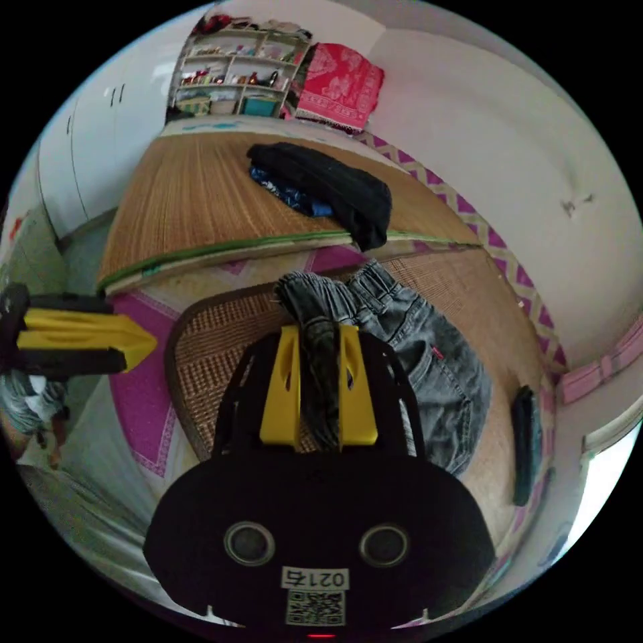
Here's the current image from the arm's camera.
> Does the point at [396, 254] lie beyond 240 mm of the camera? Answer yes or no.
yes
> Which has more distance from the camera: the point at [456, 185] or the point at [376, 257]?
the point at [456, 185]
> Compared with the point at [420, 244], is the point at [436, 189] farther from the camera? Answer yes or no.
yes
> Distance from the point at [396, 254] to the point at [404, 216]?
364 mm
